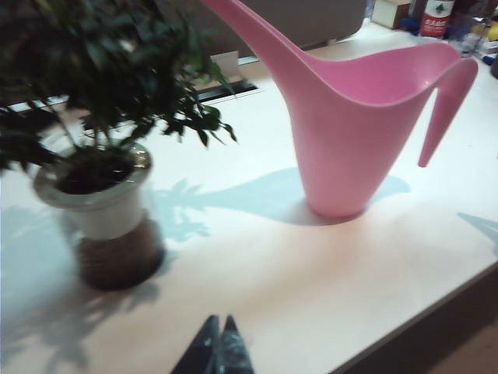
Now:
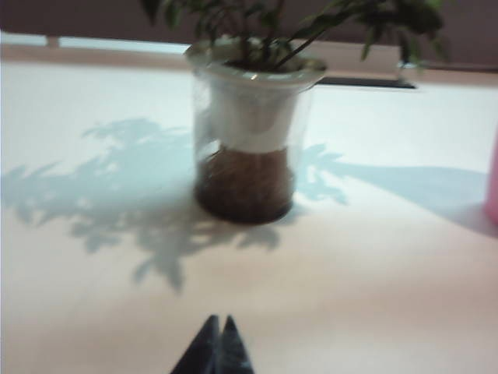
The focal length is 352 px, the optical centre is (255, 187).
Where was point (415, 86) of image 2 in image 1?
[256, 86]
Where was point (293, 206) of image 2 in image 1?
[166, 254]
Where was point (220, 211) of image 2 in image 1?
[105, 285]
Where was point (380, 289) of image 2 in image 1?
[238, 303]
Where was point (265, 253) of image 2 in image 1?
[151, 306]
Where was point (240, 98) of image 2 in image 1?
[86, 211]
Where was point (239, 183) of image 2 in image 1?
[112, 261]
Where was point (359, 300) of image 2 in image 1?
[224, 318]
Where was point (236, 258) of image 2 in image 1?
[128, 321]
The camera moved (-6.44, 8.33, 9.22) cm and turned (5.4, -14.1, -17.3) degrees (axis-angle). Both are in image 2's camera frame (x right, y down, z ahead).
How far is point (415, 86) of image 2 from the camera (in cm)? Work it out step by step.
In image 1: (256, 86)
Lens distortion: small
Corrected for the turn = (256, 86) rotated by (-5.4, 14.1, 17.3) degrees = (368, 135)
Parallax in y = 135 - 86 = 49 px
Pixels from centre = 135 - 187 = -52 px
Depth = (focal length × move down - pixels from centre × move ahead) / parallax = (352 × 8.33 - (-52) × 9.22) / 49 = (2932.16 - (-479.44)) / 49 = 3411.6 / 49 = 69.6 cm
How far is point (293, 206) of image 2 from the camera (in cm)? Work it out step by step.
In image 1: (166, 254)
Lens distortion: small
Corrected for the turn = (166, 254) rotated by (-5.4, 14.1, 17.3) degrees = (232, 269)
Parallax in y = 269 - 206 = 63 px
Pixels from centre = 269 - 187 = 82 px
Depth = (focal length × move down - pixels from centre × move ahead) / parallax = (352 × 8.33 - 82 × 9.22) / 63 = (2932.16 - 756.04) / 63 = 2176.12 / 63 = 34.5 cm
